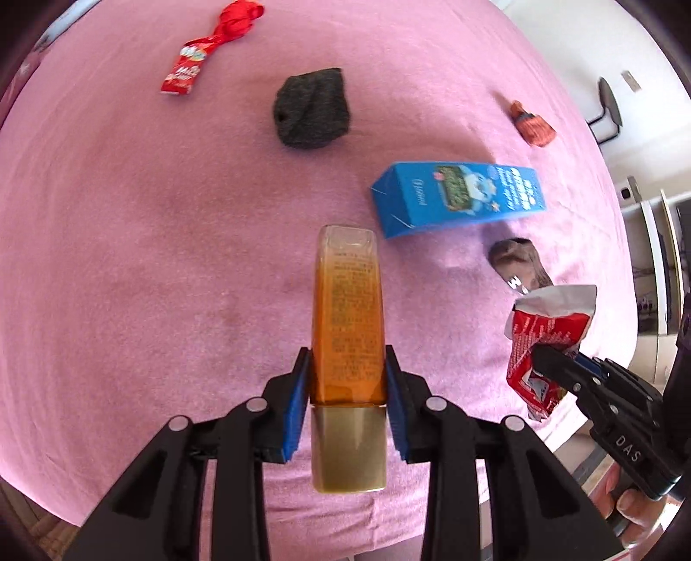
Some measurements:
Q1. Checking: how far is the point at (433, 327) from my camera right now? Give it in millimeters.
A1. 201 millimeters

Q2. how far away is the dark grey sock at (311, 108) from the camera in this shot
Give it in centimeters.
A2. 15 centimeters

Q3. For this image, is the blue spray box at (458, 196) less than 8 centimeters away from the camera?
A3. no

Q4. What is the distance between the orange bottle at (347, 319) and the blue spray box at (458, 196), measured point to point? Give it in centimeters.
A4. 13 centimeters

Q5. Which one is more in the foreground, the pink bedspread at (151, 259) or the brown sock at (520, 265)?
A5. the pink bedspread

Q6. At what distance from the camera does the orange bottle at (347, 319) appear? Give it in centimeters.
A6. 11 centimeters

